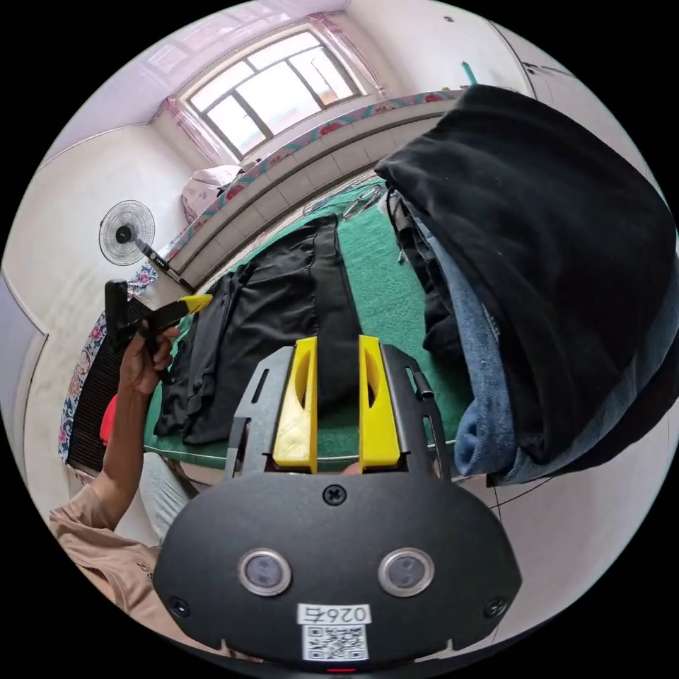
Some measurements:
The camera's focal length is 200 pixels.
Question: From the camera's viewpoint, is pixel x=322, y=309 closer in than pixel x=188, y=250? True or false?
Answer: true

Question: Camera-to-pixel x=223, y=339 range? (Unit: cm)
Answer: 47.8 centimetres

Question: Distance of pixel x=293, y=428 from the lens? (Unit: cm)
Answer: 6.9 centimetres

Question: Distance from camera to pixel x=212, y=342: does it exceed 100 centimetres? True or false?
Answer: false

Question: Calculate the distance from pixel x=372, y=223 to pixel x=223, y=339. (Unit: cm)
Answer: 46.5 centimetres

